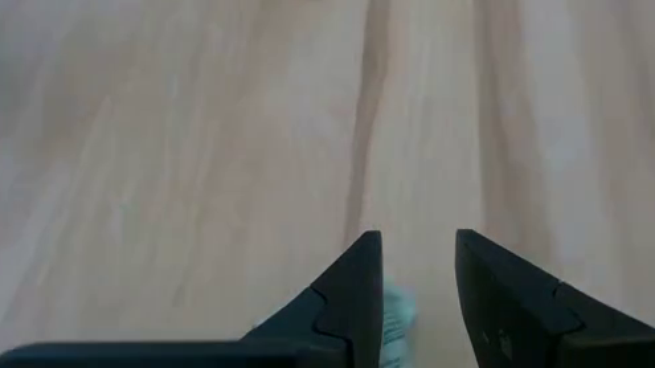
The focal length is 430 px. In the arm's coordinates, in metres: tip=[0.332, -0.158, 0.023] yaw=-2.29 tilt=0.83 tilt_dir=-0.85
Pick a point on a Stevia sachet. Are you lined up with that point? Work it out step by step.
Stevia sachet: pixel (396, 322)
Going straight down, the gripper lands at: (395, 273)
Error right in the picture ≈ 0.000 m
Error up in the picture ≈ -0.015 m
Picture right, in the arm's axes = (cos(yaw), sin(yaw)) = (cos(-2.29), sin(-2.29)) = (-0.659, -0.752)
Picture up, in the arm's axes = (-sin(yaw), cos(yaw)) = (0.752, -0.659)
Move = error right × picture right + error up × picture up = 0.000 × (-0.659, -0.752) + (-0.015) × (0.752, -0.659) = (-0.011, 0.010) m
New position = tip + move = (0.332, -0.158) + (-0.011, 0.010) = (0.321, -0.148) m
Distance to move = √((-0.011)² + 0.010²) = 0.015 m
Lined up (within 0.02 m)? 0.015 < 0.02, so yes
